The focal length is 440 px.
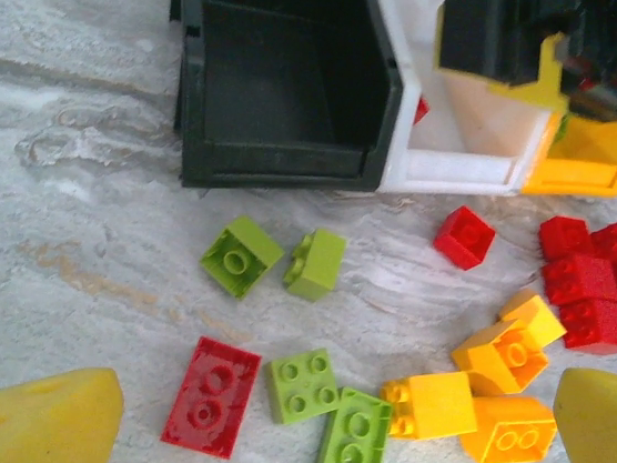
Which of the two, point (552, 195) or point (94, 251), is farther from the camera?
point (552, 195)

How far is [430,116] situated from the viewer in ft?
1.18

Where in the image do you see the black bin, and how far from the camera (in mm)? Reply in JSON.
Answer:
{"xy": [282, 84], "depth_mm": 319}

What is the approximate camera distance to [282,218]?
0.28 meters

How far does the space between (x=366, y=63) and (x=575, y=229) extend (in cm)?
21.6

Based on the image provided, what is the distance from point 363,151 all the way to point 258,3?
6.28 inches

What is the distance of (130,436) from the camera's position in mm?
207

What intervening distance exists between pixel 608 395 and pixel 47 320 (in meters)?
0.23

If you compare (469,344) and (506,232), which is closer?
(469,344)

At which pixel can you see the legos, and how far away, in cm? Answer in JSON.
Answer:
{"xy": [504, 356], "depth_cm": 24.8}

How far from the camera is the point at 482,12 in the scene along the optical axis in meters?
0.20

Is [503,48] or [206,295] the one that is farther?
[206,295]

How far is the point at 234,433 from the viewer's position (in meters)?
0.20

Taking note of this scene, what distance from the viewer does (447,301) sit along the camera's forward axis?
295 millimetres

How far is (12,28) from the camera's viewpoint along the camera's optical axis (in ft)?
0.88

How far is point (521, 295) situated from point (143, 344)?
0.25 meters

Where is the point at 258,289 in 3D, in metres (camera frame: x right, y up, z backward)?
(-0.029, -0.033, -0.255)

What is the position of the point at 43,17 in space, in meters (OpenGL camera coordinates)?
(-0.165, 0.134, -0.278)

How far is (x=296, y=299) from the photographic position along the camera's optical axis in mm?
260
